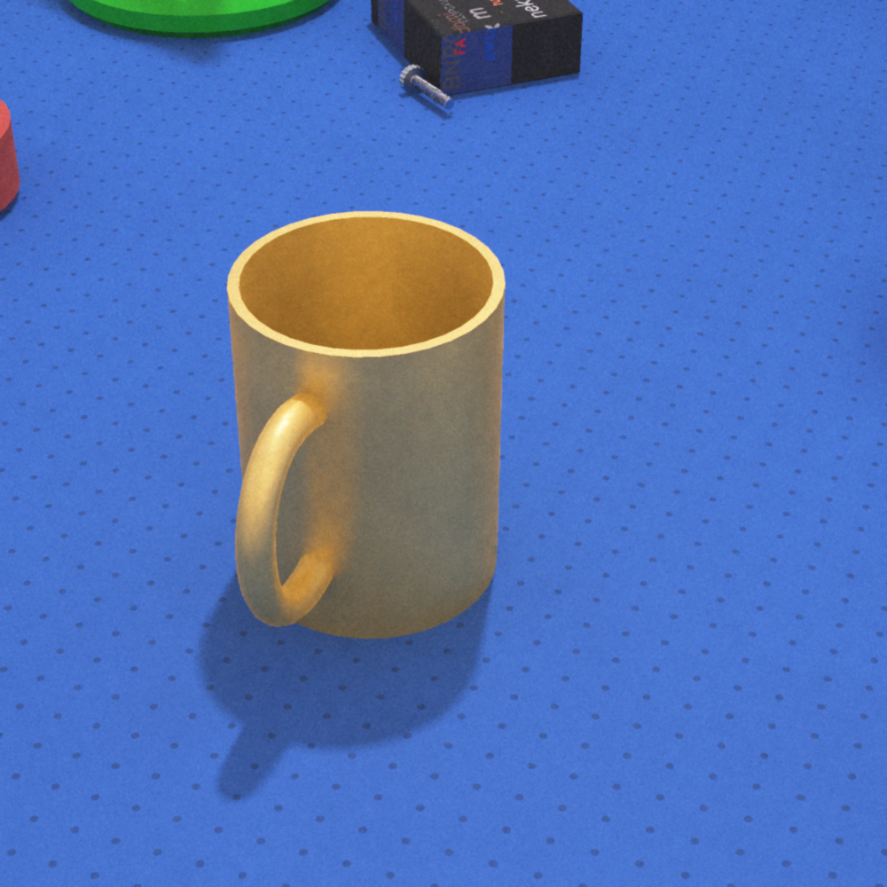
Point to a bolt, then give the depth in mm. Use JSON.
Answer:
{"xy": [418, 82], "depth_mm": 760}

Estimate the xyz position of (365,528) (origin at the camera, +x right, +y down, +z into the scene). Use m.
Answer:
(-0.020, 0.022, 0.471)

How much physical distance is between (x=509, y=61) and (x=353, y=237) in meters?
0.295

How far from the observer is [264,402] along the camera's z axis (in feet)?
1.510

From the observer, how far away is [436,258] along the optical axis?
1.627 ft

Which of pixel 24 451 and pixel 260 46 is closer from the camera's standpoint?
pixel 24 451

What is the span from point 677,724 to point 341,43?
17.22 inches

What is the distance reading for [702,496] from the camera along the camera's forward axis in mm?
546

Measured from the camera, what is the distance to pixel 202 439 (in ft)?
1.865

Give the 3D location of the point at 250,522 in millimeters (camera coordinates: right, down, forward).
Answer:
(-46, 19, 433)

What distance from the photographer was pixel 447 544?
19.04 inches

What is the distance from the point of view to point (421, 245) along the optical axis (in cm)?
49.6

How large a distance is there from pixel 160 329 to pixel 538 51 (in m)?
0.242

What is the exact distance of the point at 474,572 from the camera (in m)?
0.500

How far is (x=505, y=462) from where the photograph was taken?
0.559 meters

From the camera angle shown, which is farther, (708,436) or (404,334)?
(708,436)

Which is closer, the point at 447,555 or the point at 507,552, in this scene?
the point at 447,555

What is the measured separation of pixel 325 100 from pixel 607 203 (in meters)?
0.143
